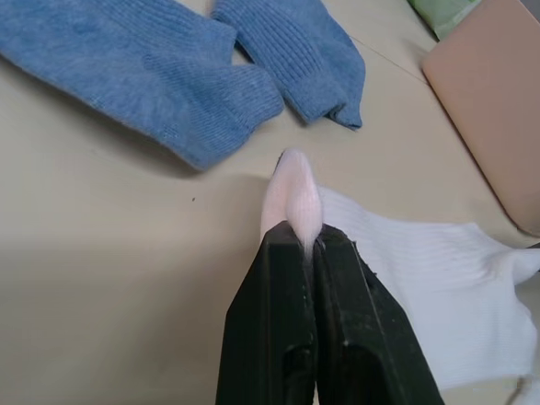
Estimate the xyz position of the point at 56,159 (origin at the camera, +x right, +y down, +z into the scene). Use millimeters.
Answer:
(-61, -12, 102)

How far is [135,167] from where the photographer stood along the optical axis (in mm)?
116

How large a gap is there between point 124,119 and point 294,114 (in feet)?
0.349

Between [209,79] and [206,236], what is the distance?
0.060 metres

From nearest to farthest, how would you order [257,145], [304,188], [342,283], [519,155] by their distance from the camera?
[342,283] < [304,188] < [257,145] < [519,155]

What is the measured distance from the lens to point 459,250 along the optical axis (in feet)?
0.664

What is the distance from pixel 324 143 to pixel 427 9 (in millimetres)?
429

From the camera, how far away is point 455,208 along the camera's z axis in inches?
10.40

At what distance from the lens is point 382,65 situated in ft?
1.060

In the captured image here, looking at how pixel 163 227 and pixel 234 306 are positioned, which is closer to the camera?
pixel 234 306

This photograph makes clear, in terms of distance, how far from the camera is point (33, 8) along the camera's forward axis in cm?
10.5

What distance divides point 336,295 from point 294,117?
140 millimetres

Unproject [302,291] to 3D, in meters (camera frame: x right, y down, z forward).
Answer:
(0.006, 0.016, 0.066)

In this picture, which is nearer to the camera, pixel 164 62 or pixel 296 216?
pixel 296 216

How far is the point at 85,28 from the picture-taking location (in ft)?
0.379

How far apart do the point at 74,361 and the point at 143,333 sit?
0.017 meters

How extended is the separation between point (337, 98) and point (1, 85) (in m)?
0.146

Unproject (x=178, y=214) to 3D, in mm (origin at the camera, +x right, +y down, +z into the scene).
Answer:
(-30, 4, 118)

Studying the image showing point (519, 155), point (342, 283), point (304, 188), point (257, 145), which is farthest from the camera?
point (519, 155)

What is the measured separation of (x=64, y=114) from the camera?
0.359 ft

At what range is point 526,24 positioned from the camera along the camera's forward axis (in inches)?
11.74

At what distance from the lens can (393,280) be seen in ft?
0.517

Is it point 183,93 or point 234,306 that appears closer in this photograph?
point 234,306
